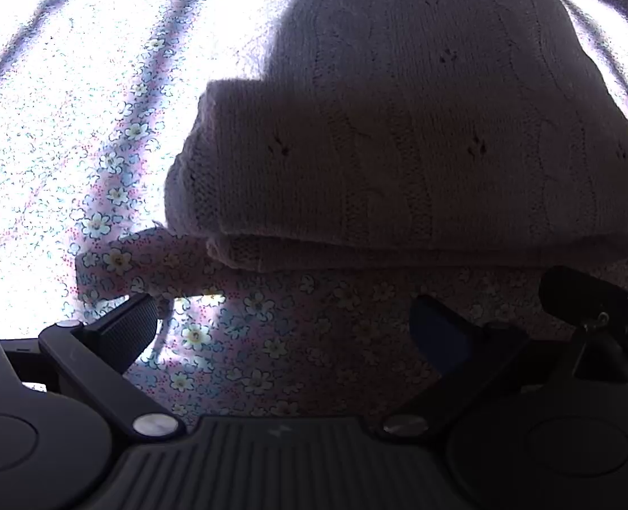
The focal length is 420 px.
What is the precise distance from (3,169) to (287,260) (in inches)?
6.52

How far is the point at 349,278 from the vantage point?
17.0 cm

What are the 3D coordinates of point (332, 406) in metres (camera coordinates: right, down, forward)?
(0.008, 0.057, 0.152)

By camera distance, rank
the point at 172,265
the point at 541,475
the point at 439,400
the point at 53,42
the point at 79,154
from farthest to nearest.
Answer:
the point at 53,42 → the point at 79,154 → the point at 172,265 → the point at 439,400 → the point at 541,475

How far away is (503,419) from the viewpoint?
0.061 m

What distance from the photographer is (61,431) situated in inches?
2.16

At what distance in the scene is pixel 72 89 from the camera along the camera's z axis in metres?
0.210

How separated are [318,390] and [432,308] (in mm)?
58

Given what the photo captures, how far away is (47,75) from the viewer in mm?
213

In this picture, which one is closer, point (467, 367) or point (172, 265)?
point (467, 367)

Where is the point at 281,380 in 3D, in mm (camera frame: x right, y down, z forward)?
(-12, 48, 155)

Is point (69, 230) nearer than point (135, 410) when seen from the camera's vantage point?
No

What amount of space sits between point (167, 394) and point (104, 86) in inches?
7.07

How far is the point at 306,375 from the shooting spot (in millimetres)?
157

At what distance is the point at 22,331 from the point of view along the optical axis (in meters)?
0.150

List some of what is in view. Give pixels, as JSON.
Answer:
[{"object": "pale pink knitted sweater", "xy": [418, 141]}]

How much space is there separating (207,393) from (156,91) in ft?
0.544

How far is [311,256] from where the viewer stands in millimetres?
162
